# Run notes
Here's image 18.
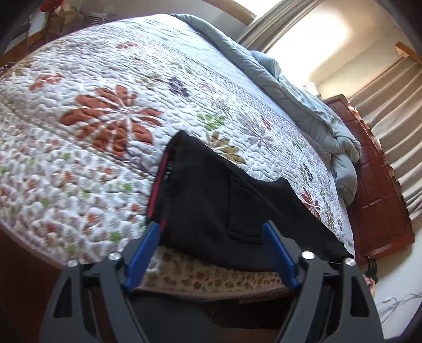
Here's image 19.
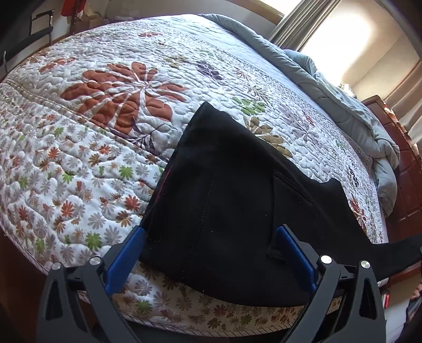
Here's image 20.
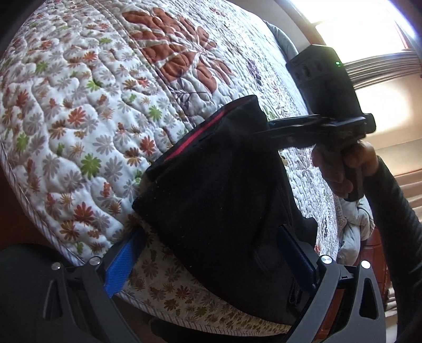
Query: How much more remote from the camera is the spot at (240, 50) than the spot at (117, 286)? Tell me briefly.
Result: Just about 0.222 m.
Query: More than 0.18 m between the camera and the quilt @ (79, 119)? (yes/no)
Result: No
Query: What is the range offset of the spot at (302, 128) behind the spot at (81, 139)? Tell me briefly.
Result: Close to 0.044 m.
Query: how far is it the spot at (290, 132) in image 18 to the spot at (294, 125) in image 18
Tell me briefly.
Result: Close to 0.157 m.
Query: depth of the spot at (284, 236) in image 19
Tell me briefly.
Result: 0.096 m from the camera.
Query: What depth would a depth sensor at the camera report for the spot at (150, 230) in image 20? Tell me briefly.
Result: The camera is 0.101 m from the spot at (150, 230) in image 20.
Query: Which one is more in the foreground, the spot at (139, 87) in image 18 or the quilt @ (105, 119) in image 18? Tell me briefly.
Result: The nearer one is the quilt @ (105, 119) in image 18.
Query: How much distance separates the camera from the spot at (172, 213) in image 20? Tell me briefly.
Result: About 0.097 m from the camera.
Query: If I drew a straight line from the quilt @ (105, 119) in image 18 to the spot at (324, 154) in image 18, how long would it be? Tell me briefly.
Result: Somewhere around 1.151 m.
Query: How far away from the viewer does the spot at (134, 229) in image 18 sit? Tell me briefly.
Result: It's roughly 0.172 m from the lens.
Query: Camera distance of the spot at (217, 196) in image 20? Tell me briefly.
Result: Estimated at 0.120 m.
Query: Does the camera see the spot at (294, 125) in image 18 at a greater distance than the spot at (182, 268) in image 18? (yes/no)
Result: Yes
